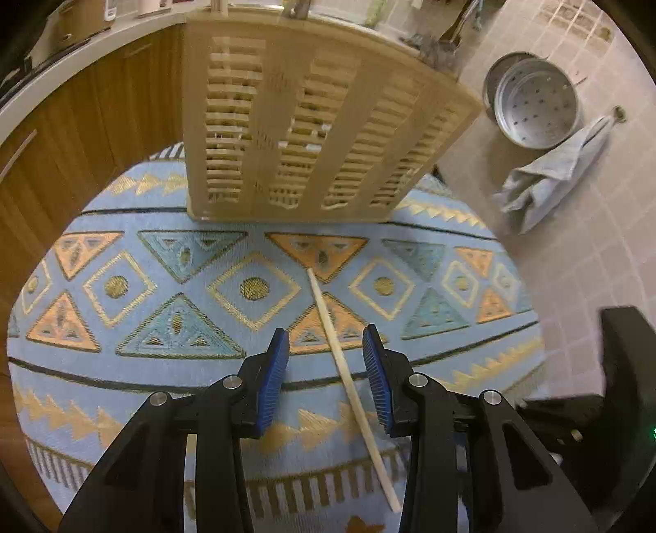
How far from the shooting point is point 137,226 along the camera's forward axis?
15.0 centimetres

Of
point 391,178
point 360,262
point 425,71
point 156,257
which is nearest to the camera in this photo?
point 425,71

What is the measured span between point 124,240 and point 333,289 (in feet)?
0.545

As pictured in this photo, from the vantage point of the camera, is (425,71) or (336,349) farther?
(336,349)

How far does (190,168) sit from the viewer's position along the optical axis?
0.423 feet

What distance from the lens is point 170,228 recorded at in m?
0.160

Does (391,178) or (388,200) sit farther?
(388,200)

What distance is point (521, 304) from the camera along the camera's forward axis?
26.8cm

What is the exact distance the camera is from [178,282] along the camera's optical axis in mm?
147

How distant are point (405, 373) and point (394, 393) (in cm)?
1.2

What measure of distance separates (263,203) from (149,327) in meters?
0.116

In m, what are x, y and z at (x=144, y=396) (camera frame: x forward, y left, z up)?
(0.108, 0.111, -0.075)

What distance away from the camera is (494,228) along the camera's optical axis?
1.885ft

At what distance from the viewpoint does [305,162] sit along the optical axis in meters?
0.145

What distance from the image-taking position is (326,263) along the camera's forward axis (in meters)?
0.193

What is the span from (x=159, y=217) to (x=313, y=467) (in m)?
0.207

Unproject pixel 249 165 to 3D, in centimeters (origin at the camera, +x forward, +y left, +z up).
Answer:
(13.8, 4.8, 6.4)
